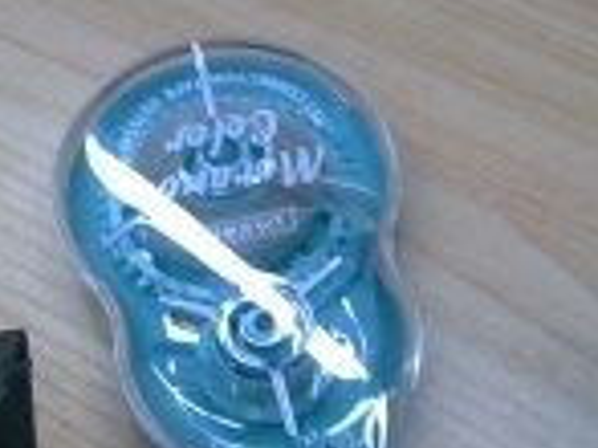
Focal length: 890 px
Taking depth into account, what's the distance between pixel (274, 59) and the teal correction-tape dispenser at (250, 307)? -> 45 mm
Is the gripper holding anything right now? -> No, nothing visible
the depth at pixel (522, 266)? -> 141 mm
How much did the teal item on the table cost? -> I can't tell its price from the photo.
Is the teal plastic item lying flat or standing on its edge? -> Lying flat
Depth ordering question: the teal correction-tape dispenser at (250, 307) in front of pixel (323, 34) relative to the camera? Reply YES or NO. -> YES
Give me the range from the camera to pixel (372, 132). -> 142 mm
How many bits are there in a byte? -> Eight bits
